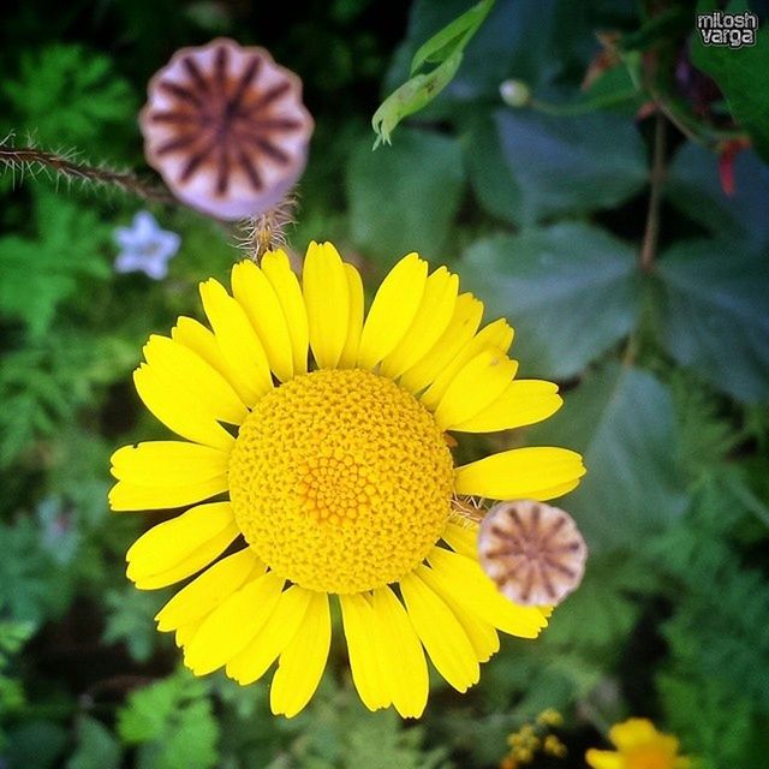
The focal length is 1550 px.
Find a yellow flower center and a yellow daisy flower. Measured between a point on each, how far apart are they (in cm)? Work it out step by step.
Yellow flower center: pixel (340, 480), depth ≈ 13.1 cm
Yellow daisy flower: pixel (333, 477), depth ≈ 13.1 cm
Difference in the image plane ≈ 0.1 cm
Depth difference = 13.1 - 13.1 = 0.0 cm
Straight-line distance = √(difference in the image plane² + depth difference²) = √(0.1² + 0.0²) = 0.1 cm
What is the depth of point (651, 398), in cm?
16.7
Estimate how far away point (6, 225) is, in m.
0.20
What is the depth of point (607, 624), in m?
0.18
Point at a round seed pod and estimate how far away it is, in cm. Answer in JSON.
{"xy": [226, 127], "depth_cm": 10.2}
